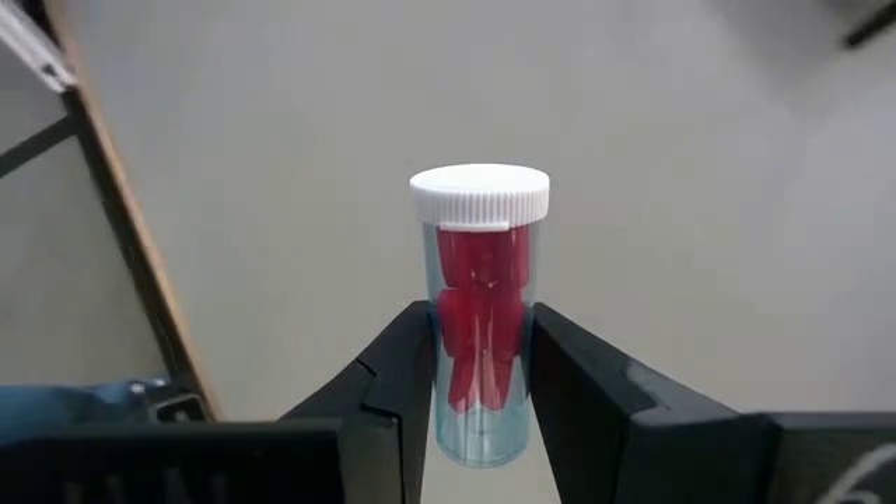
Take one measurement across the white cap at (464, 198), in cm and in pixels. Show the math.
True size ≈ 2.4 cm
Edges: (415, 198), (548, 198)
Size in the image = 548 - 415 = 133 px
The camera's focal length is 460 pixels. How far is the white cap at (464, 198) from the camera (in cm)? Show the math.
Depth = focal length * true size / size in the image = 460 * 2.4 / 133 = 8.3 cm
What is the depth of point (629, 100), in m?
0.324
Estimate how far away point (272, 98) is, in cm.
36.1
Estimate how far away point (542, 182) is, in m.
0.083
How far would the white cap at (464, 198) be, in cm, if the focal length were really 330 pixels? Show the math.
Depth = focal length * true size / size in the image = 330 * 2.4 / 133 = 6.0 cm
